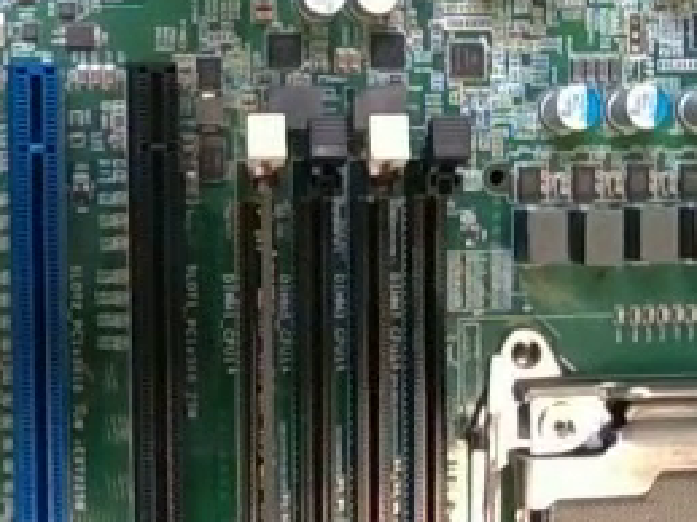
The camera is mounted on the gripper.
**How far does the camera sit from pixel (108, 52)?**
approx. 18.4 centimetres

**Estimate the true distance between pixel (208, 213) and pixel (636, 90).**
approx. 7.9 centimetres

**Checking: how far is pixel (65, 12) from pixel (108, 52)?**
approx. 1.0 centimetres

